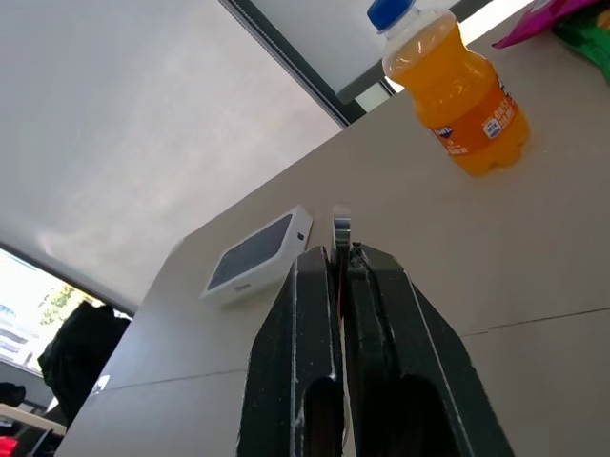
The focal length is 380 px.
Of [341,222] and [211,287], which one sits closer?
[341,222]

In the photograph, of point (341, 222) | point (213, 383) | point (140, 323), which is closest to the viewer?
point (341, 222)

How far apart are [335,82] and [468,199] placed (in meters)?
0.500

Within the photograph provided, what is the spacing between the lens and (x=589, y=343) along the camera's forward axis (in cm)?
18.3

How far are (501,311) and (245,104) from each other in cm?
77.0

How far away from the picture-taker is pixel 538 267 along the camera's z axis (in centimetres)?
22.7

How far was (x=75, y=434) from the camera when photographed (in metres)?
0.642

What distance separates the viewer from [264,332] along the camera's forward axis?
6.9 cm

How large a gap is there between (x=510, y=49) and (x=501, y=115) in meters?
0.169

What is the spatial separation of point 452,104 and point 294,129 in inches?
25.29

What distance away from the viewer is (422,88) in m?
0.270

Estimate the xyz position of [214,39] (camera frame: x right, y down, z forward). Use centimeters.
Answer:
(-17.9, -40.1, 79.7)

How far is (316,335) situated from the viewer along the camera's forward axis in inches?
2.47

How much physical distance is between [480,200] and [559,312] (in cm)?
11.6

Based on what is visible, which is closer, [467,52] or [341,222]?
[341,222]

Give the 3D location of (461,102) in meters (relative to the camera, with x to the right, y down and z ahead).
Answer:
(0.114, -0.088, 0.264)

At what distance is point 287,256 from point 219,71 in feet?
1.918

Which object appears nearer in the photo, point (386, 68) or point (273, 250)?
point (386, 68)

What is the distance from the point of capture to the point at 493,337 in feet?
0.721

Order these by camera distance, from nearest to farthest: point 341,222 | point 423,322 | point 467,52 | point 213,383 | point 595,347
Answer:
point 423,322 → point 341,222 → point 595,347 → point 467,52 → point 213,383

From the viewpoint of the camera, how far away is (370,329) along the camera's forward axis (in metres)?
0.065

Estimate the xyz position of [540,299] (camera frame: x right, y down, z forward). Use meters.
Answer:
(0.138, 0.041, 0.214)

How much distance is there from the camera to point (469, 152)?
293mm
